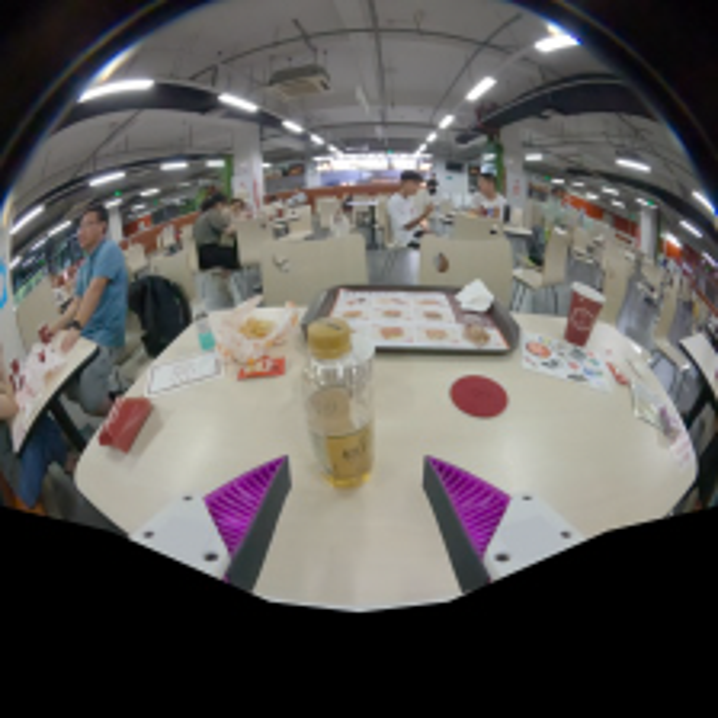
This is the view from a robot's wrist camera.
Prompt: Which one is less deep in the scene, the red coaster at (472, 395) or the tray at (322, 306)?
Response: I'd say the red coaster.

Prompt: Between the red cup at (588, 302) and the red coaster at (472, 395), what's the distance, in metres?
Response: Around 0.349 m.

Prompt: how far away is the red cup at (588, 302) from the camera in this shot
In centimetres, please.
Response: Approximately 42.0 cm.

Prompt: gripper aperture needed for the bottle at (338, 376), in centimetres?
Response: It measures about 4.9 cm.

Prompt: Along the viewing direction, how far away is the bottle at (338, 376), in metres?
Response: Approximately 0.194 m.

